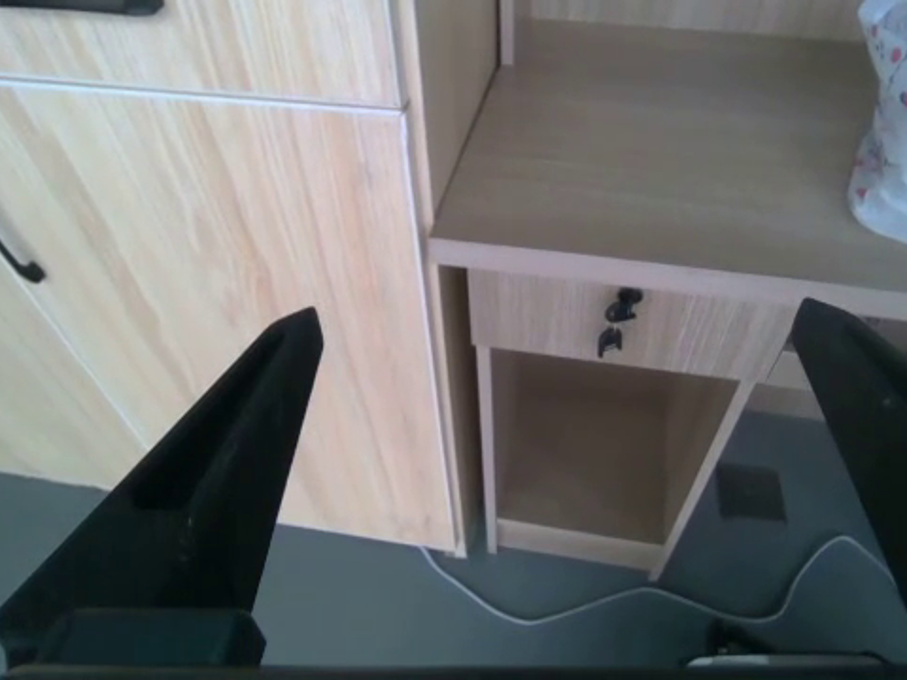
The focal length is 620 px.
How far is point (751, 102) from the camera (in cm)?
65.4
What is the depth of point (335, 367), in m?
0.656
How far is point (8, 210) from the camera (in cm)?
55.3
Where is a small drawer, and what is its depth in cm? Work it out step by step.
Location: (692, 333)
Endpoints: (470, 308), (782, 345)
Apparent size = √((782 − 470)² + (345 − 308)²) = 314 px
True size ≈ 28.6 cm
Distance = focal length × true size ÷ apparent size = 620 × 28.6 ÷ 314 = 56.5 cm
